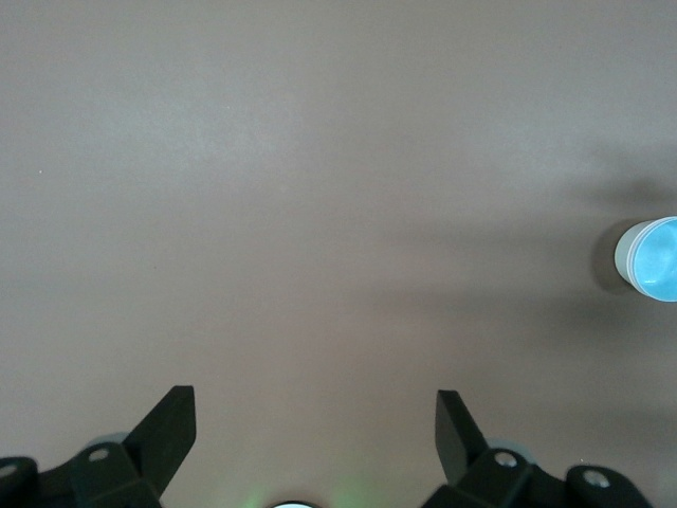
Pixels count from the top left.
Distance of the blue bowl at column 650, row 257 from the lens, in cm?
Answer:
57.2cm
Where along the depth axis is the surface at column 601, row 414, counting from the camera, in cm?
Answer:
66.7cm
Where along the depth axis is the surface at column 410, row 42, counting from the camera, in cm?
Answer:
56.1cm
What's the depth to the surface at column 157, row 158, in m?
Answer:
0.586m
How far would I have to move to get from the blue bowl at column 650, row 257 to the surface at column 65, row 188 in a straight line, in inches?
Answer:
33.2in
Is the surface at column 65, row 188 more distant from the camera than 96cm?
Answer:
no
